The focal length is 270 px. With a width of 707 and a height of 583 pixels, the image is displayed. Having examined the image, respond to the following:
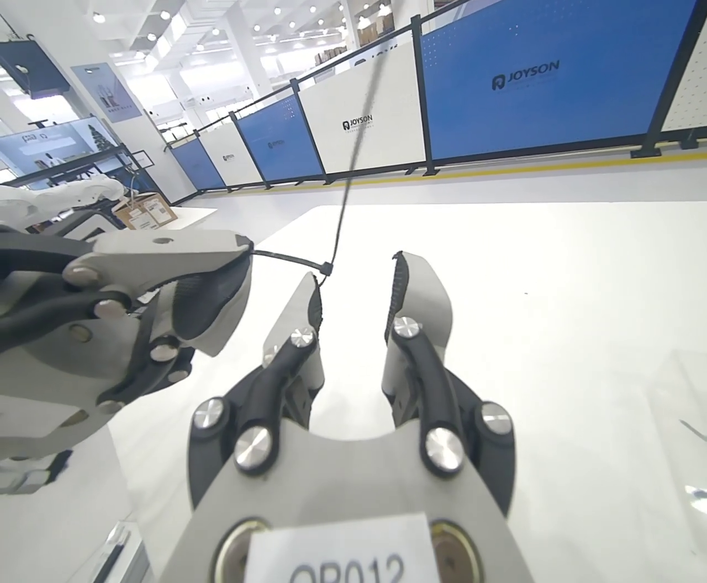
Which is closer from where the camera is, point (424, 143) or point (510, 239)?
point (510, 239)

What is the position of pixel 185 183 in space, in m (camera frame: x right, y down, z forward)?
(-3.124, -1.748, 4.510)

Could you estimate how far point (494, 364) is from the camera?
225 millimetres

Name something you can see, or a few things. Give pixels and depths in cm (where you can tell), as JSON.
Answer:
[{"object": "white table", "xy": [553, 287], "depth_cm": 26.8}, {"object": "black zip tie", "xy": [328, 269]}]

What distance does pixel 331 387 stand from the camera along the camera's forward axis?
0.253 meters

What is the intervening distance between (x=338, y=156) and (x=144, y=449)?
3.007 meters

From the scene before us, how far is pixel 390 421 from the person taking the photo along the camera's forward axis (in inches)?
8.33

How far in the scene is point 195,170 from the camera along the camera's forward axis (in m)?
4.377

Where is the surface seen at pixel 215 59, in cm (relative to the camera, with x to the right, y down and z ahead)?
(-266.2, -413.2, 463.8)

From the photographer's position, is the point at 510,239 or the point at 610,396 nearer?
the point at 610,396

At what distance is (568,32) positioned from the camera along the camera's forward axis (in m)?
1.438

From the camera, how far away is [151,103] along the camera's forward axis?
439.7 centimetres

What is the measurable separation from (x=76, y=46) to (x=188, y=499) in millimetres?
5733

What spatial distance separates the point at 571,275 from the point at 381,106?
2.511m

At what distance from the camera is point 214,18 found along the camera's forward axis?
4145 mm

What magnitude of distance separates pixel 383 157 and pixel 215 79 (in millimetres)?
4534

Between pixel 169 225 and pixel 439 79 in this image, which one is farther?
pixel 439 79

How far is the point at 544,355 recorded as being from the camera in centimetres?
21.8
